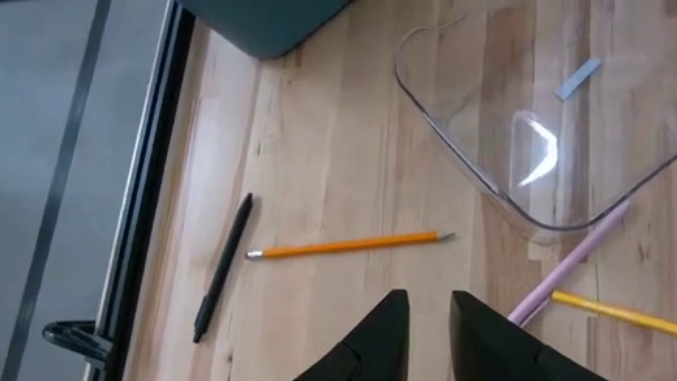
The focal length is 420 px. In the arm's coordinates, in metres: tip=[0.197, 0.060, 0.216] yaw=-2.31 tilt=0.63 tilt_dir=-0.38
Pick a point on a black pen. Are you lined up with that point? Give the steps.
Black pen: pixel (222, 265)
Spot straight below the gripper: (487, 331)
Offset right in the picture ≈ -0.236 m
Offset up in the picture ≈ 0.062 m
Picture right, in the arm's axes = (cos(yaw), sin(yaw)) = (cos(-2.31), sin(-2.31)) = (-0.674, -0.739)
Picture up, in the arm's axes = (-sin(yaw), cos(yaw)) = (0.739, -0.674)
Move = offset right × picture right + offset up × picture up = -0.236 × (-0.674, -0.739) + 0.062 × (0.739, -0.674) = (0.205, 0.133) m
Target = tip + move = (0.197, 0.060) + (0.205, 0.133) = (0.402, 0.193) m
Length of the move = √(0.205² + 0.133²) = 0.244 m
Lined up (within 0.02 m)? 0.244 ≥ 0.02, so no
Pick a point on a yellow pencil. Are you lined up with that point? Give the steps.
Yellow pencil: pixel (344, 244)
Spot straight below the gripper: (487, 331)
Offset right in the picture ≈ -0.118 m
Offset up in the picture ≈ 0.076 m
Picture right, in the arm's axes = (cos(yaw), sin(yaw)) = (cos(-2.31), sin(-2.31)) = (-0.674, -0.739)
Picture up, in the arm's axes = (-sin(yaw), cos(yaw)) = (0.739, -0.674)
Move = offset right × picture right + offset up × picture up = -0.118 × (-0.674, -0.739) + 0.076 × (0.739, -0.674) = (0.136, 0.036) m
Target = tip + move = (0.197, 0.060) + (0.136, 0.036) = (0.333, 0.096) m
Length of the move = √(0.136² + 0.036²) = 0.141 m
Lined up (within 0.02 m)? 0.141 ≥ 0.02, so no
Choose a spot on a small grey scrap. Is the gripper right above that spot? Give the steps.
Small grey scrap: pixel (576, 79)
Spot straight below the gripper: (487, 331)
Offset right in the picture ≈ 0.086 m
Offset up in the picture ≈ 0.204 m
Picture right, in the arm's axes = (cos(yaw), sin(yaw)) = (cos(-2.31), sin(-2.31)) = (-0.674, -0.739)
Picture up, in the arm's axes = (-sin(yaw), cos(yaw)) = (0.739, -0.674)
Move = offset right × picture right + offset up × picture up = 0.086 × (-0.674, -0.739) + 0.204 × (0.739, -0.674) = (0.093, -0.201) m
Target = tip + move = (0.197, 0.060) + (0.093, -0.201) = (0.290, -0.141) m
Length of the move = √(0.093² + (-0.201)²) = 0.221 m
Lined up (within 0.02 m)? 0.221 ≥ 0.02, so no
